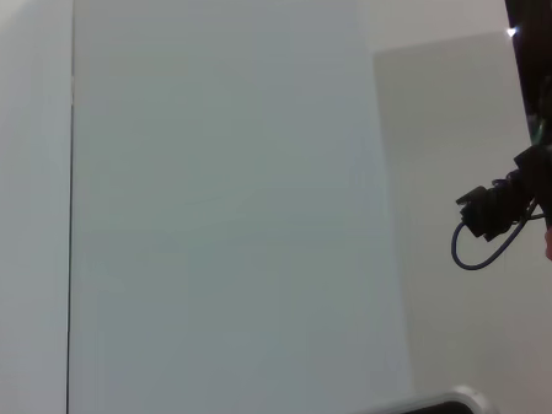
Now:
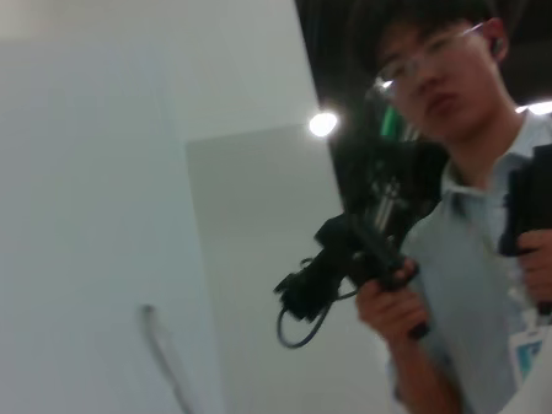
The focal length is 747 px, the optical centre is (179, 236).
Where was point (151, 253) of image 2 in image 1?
[336, 169]
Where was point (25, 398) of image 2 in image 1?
[210, 305]
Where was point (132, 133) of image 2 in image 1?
[318, 45]
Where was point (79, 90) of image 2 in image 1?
[264, 1]
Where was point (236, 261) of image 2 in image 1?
[405, 182]
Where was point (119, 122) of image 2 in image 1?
[305, 33]
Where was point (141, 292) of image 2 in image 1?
[325, 209]
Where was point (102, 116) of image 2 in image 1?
[287, 27]
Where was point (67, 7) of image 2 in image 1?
out of view
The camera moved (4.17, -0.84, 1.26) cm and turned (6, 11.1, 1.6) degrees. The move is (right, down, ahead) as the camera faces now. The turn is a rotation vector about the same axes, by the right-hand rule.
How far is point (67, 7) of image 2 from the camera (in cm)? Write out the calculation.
In image 1: out of view, so can't triangulate
Depth by eye: about 242.7 cm
